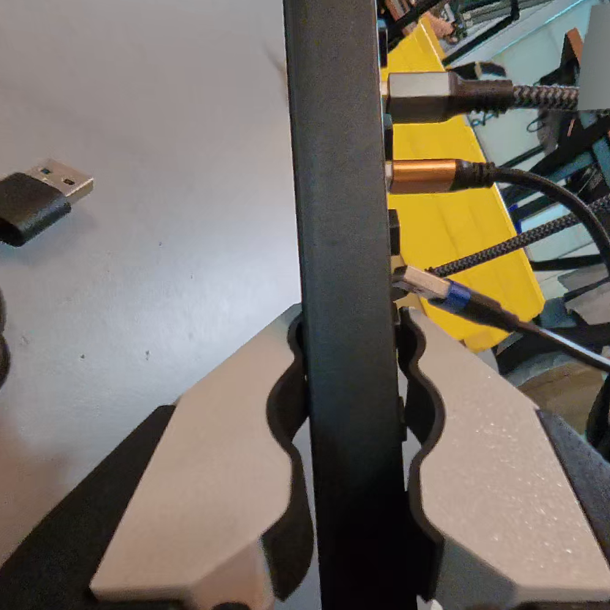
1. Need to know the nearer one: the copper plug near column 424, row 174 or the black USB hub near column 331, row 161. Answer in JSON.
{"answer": "black USB hub"}
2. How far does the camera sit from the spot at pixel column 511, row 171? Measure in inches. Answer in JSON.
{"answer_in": 5.4}
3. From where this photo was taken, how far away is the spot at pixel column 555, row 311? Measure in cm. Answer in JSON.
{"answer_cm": 185.7}
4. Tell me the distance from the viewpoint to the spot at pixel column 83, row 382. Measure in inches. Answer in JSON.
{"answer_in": 5.3}
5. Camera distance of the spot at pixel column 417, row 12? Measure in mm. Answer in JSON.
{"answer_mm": 1281}
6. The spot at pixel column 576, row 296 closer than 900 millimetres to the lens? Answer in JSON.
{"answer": false}
